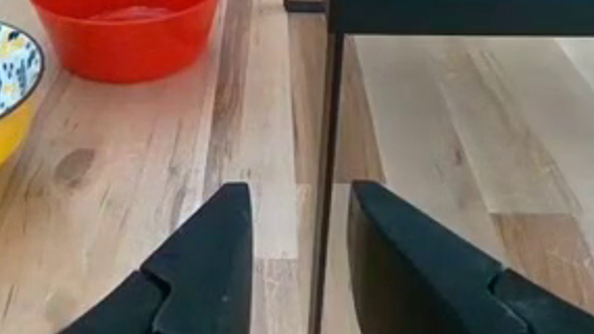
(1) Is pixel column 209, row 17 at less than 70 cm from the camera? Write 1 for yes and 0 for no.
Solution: 1
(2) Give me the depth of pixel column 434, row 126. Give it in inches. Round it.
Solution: around 15 in
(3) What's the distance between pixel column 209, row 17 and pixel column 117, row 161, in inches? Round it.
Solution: around 4 in
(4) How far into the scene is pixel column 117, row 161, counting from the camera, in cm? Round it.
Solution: around 34 cm
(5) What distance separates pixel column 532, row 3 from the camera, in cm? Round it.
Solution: around 15 cm
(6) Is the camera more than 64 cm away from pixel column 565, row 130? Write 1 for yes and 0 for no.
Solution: 0
